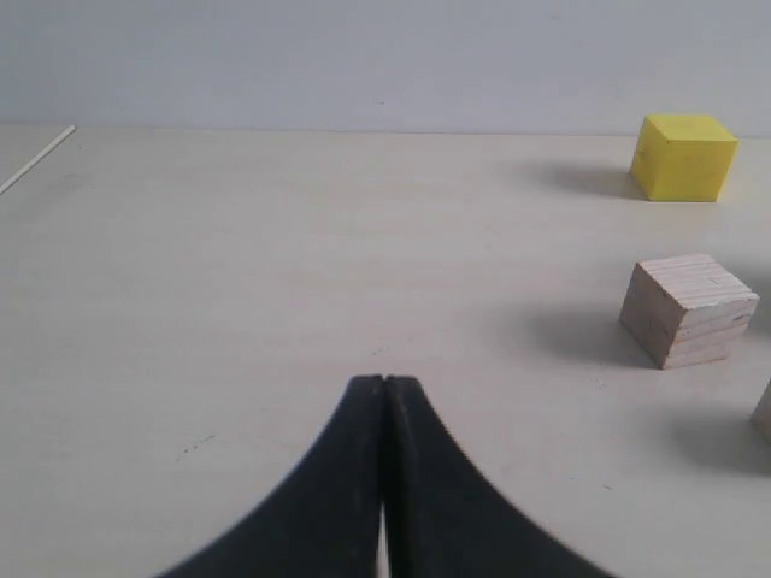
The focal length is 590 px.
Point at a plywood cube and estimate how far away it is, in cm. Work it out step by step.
Position in the image: (687, 310)
Edges: (634, 271), (731, 348)
Size in pixels = √((731 − 634)² + (348 − 271)²) = 124 px
Actual size ≈ 7.4 cm
Distance from the camera = focal length × actual size ÷ size in pixels = 590 × 7.4 ÷ 124 = 35.2 cm
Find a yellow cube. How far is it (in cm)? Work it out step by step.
Position in the image: (683, 155)
Edges: (684, 114), (684, 200)
Size in pixels = 200 − 114 = 86 px
Actual size ≈ 7.7 cm
Distance from the camera = focal length × actual size ÷ size in pixels = 590 × 7.7 ÷ 86 = 52.8 cm
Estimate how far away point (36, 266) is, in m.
0.46
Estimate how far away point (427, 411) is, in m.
0.10
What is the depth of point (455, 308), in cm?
41.6
